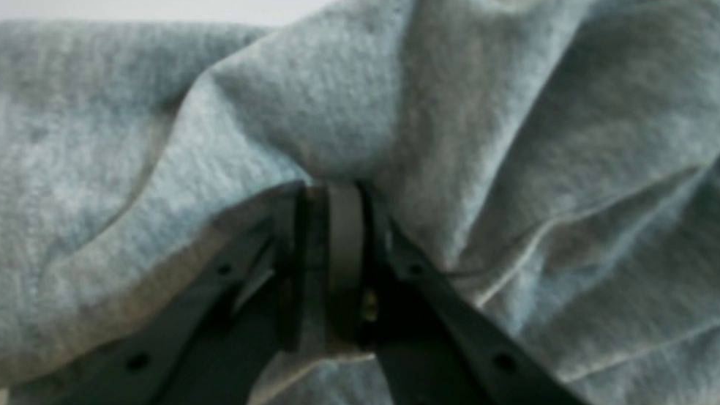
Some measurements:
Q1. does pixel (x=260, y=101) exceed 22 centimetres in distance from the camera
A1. no

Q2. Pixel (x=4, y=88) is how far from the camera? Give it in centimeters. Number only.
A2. 10.2

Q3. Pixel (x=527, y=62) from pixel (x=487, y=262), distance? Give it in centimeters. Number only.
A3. 4.9

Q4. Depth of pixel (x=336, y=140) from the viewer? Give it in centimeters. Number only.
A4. 10.4

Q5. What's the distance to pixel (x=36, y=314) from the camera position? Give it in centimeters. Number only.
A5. 9.4

